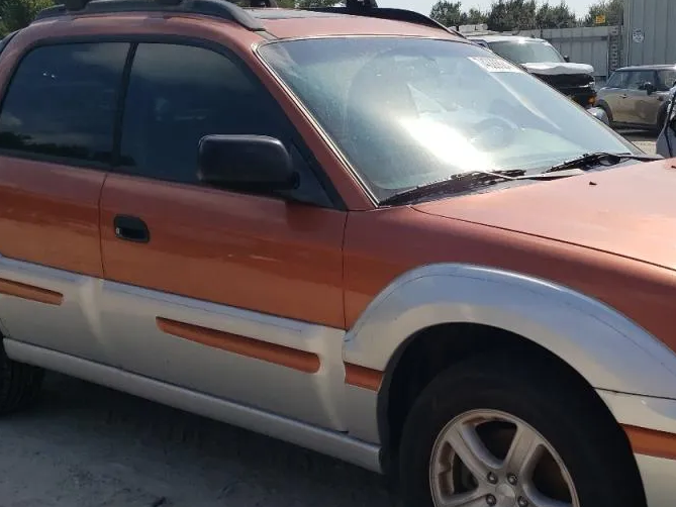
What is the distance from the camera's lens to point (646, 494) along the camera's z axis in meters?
2.44

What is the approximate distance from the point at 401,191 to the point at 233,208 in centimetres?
60

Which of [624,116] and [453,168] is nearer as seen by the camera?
[453,168]

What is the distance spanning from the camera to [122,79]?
404 centimetres

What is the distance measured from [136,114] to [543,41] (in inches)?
615

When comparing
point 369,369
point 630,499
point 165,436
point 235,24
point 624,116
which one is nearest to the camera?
point 630,499

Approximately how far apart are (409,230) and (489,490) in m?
0.78

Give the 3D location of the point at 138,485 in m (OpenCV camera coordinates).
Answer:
(-0.77, 0.90, 3.99)

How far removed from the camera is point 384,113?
3421 mm

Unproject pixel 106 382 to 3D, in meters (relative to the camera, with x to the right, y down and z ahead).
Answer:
(-0.90, 0.51, 4.10)

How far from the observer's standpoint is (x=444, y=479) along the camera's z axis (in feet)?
9.50

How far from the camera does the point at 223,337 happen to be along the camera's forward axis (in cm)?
347

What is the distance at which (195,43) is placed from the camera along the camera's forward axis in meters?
3.77

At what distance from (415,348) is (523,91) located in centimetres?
145

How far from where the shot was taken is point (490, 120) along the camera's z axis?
3674mm

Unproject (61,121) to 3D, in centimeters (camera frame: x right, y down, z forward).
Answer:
(-109, -52, 425)

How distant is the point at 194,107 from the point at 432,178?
99 cm

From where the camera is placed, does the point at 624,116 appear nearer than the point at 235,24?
No

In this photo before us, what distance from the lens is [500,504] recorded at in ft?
9.07

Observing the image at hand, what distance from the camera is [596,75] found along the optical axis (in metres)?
28.9

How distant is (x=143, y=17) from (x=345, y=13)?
81 centimetres

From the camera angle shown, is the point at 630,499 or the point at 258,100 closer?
the point at 630,499

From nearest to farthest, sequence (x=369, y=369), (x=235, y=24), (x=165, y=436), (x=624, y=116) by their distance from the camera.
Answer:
(x=369, y=369) → (x=235, y=24) → (x=165, y=436) → (x=624, y=116)
